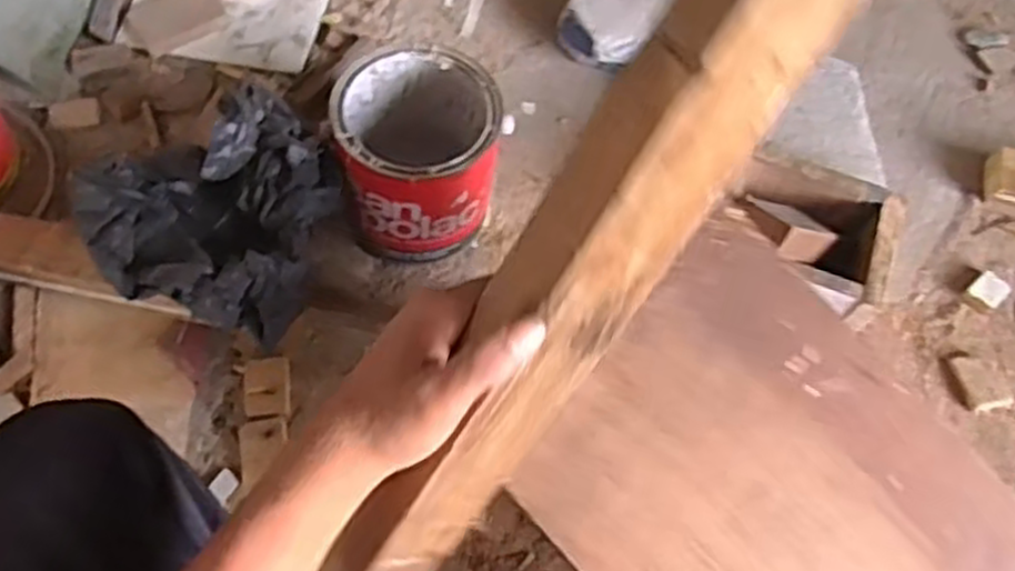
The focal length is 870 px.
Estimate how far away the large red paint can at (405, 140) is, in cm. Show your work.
Edges: (415, 43), (415, 262)
Actual size ≈ 21.1 cm
Size in the image = 262 - 43 = 219 px
Depth = focal length * actual size / size in the image = 870 * 21.1 / 219 = 83.8 cm
